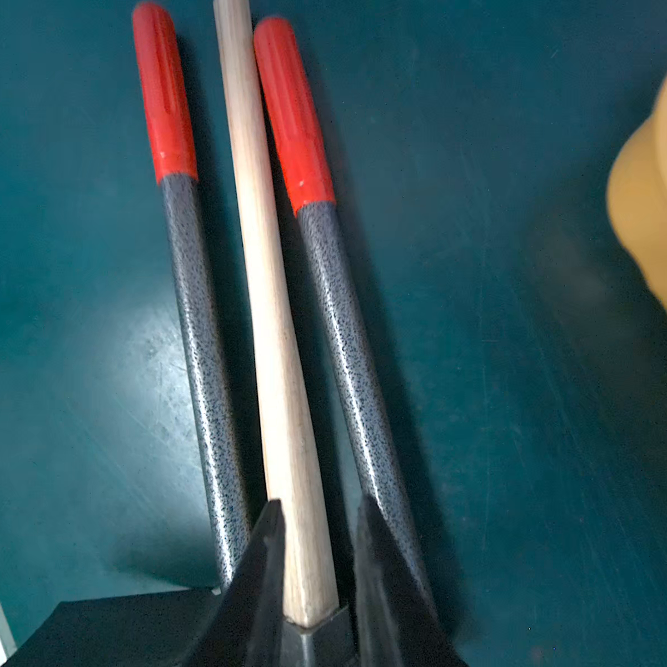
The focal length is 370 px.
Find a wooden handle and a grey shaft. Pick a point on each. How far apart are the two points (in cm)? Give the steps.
Wooden handle: at (292, 468), depth ≈ 19.5 cm
Grey shaft: at (318, 218), depth ≈ 20.8 cm
Gap across the image ≈ 12.6 cm
Depth gap = 20.8 - 19.5 = 1.3 cm
Straight-line distance = √(gap across the image² + depth gap²) = √(12.6² + 1.3²) = 12.7 cm
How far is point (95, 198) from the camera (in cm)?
26.0
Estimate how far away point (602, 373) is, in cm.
18.9
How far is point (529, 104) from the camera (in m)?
0.207
